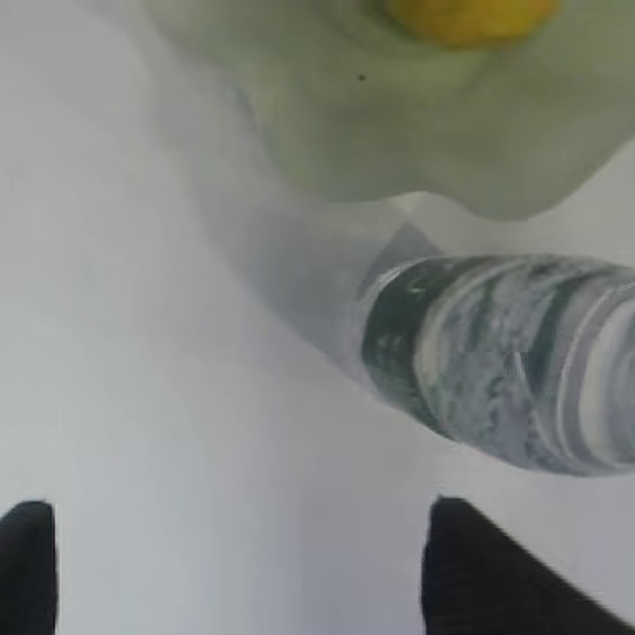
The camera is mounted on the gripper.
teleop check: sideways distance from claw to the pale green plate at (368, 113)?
Right by 2.0 inches

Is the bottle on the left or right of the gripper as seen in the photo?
Right

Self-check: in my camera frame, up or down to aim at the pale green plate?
Up

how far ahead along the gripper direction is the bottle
2.4 inches

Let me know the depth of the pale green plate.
11.7 inches

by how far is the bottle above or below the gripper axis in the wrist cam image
Up by 0.3 inches

